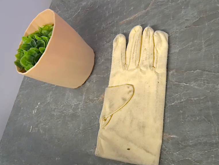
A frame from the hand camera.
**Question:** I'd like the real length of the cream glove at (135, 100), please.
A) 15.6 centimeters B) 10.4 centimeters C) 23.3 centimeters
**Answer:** C)

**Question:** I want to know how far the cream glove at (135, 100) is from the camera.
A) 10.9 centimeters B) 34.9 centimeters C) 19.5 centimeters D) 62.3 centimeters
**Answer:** B)

